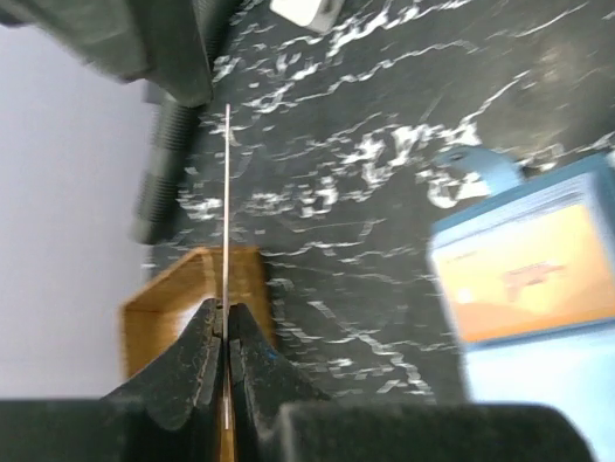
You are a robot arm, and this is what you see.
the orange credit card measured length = 8 cm.
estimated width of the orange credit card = 6 cm.
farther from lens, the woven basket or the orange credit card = The woven basket.
